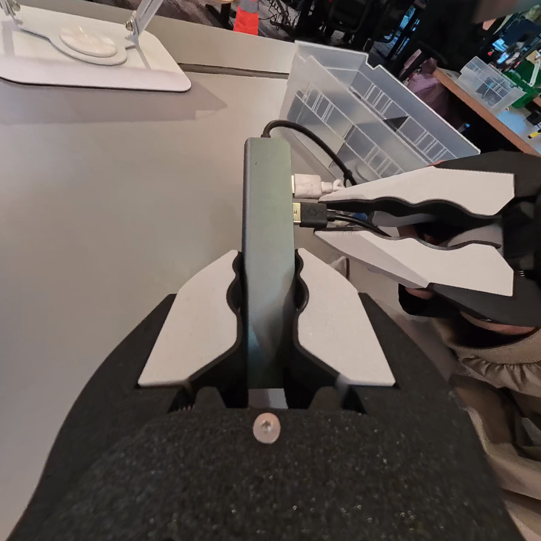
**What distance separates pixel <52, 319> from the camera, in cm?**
Approximately 16.0 centimetres.

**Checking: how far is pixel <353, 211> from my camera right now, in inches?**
Approximately 5.4 inches.

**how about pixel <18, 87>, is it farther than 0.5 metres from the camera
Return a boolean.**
False

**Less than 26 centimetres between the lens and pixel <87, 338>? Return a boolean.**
True

